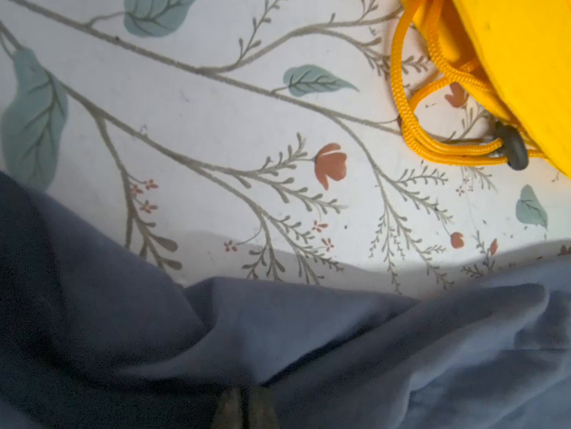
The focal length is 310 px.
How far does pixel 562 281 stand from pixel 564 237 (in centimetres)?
2.2

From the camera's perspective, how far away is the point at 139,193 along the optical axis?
93 millimetres

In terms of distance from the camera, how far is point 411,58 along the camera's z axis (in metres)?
0.132

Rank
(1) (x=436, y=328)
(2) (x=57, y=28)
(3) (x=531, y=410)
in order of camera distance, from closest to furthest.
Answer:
(2) (x=57, y=28) → (1) (x=436, y=328) → (3) (x=531, y=410)

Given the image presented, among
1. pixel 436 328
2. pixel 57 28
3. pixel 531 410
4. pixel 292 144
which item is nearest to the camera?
pixel 57 28

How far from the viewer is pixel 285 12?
0.359ft

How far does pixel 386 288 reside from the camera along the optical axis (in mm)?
134

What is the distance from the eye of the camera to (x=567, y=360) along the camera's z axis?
16.5 cm

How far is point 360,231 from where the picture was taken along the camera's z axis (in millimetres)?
127

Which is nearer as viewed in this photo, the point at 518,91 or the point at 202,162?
the point at 202,162

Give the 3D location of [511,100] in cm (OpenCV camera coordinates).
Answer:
(8.6, -4.1, 13.2)

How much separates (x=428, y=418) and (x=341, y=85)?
135mm

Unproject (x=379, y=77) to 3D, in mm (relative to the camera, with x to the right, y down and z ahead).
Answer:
(35, -49, 126)

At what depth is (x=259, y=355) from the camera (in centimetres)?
10.5

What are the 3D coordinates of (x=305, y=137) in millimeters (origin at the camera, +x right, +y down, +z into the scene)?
(6, -26, 115)

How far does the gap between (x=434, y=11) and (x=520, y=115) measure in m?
0.052

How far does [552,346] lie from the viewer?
16.7 centimetres

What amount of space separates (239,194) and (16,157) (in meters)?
0.064

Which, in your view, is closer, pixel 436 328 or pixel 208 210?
pixel 208 210

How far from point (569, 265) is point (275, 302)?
165mm

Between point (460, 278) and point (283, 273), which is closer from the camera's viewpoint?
point (283, 273)

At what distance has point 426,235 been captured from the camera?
140 millimetres

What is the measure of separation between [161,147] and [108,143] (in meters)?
0.015
